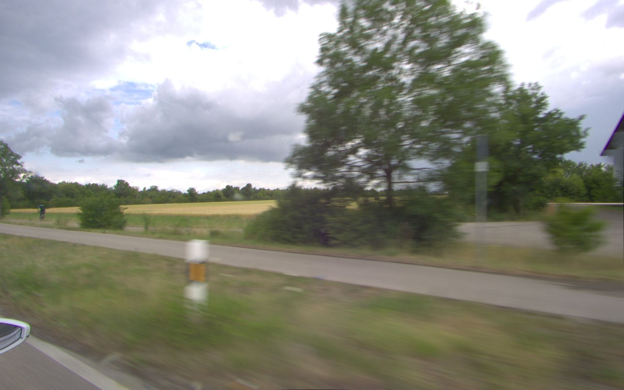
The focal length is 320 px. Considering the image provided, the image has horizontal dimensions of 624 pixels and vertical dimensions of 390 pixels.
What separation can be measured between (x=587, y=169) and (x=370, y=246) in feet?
221

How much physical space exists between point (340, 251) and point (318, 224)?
1856 millimetres

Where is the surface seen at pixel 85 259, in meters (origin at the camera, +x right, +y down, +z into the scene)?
(-5.59, 1.38, 7.87)

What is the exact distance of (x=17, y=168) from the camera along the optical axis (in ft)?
93.3

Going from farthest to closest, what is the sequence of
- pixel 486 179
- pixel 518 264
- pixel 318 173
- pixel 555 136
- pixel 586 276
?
pixel 555 136
pixel 318 173
pixel 486 179
pixel 518 264
pixel 586 276

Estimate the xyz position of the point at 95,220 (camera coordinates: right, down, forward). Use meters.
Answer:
(-12.58, 1.06, 18.46)

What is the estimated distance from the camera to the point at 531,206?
86.8ft

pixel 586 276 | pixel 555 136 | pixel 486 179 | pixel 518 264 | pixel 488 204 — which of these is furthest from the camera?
pixel 488 204

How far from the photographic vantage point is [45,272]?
218 inches

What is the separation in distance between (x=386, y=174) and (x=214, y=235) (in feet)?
24.3

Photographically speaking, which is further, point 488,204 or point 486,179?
point 488,204

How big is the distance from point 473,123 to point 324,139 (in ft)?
16.0

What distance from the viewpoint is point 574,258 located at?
7.36 metres

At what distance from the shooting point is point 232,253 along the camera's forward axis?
926 cm

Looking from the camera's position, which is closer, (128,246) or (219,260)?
(219,260)

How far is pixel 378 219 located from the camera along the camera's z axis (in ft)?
35.4

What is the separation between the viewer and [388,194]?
10833mm

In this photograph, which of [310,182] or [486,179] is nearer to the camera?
[486,179]

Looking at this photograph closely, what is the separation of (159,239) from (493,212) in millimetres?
20455

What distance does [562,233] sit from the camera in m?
7.46

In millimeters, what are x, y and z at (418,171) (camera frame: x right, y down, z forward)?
(3271, -888, 9844)

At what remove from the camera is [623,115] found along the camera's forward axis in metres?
31.5

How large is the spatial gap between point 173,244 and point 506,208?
2217 centimetres
